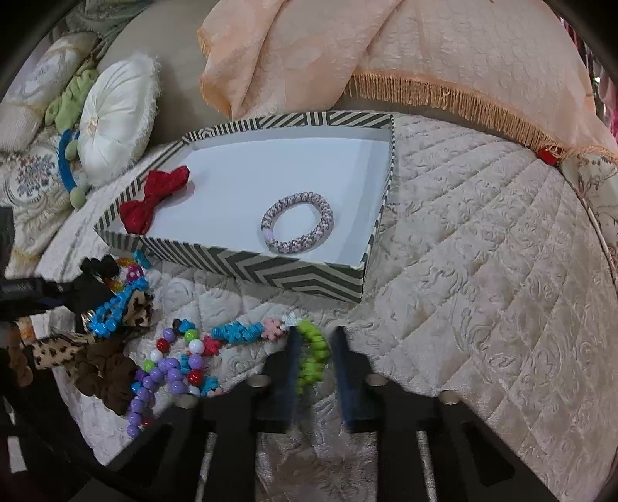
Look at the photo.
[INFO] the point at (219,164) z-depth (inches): 10.8
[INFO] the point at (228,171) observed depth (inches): 10.1
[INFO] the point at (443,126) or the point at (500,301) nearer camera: point at (500,301)
